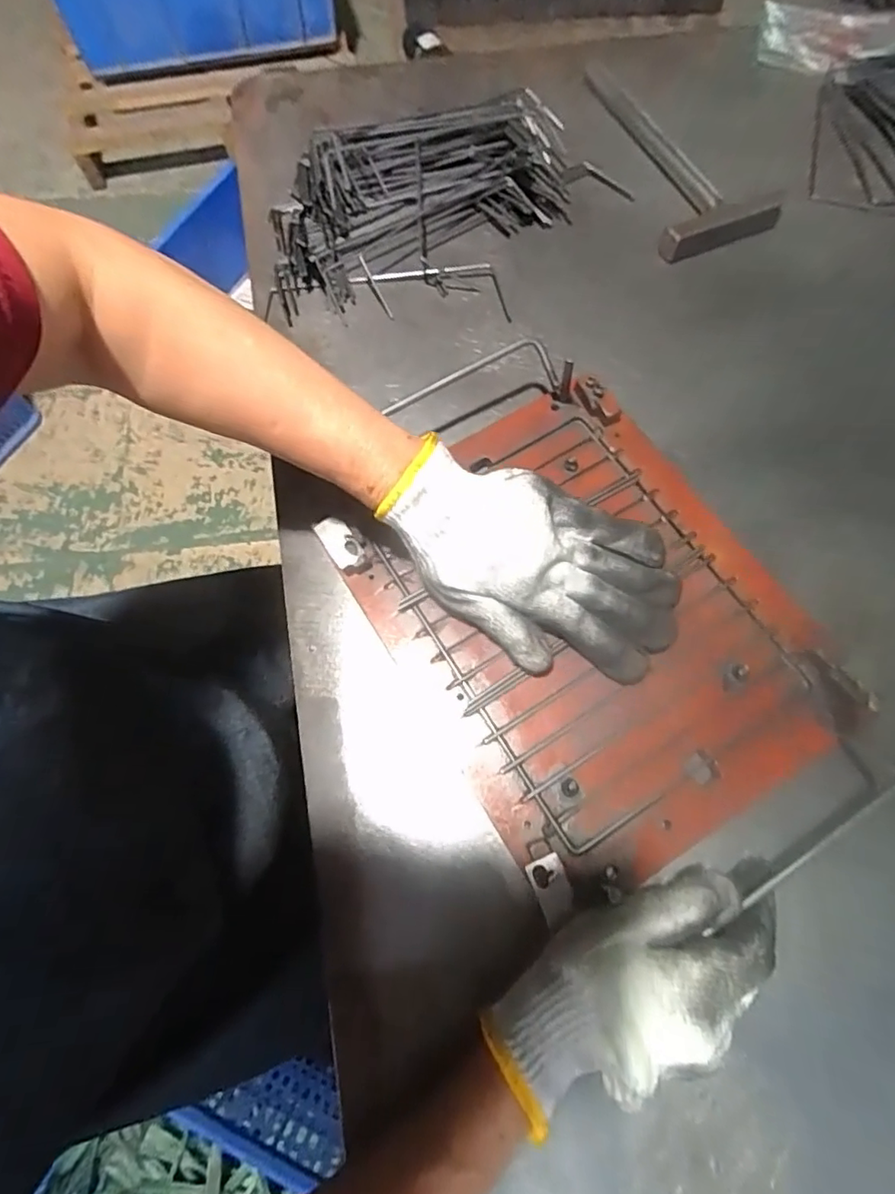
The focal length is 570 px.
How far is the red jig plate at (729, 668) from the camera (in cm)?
37.1
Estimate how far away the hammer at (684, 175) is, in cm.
53.7
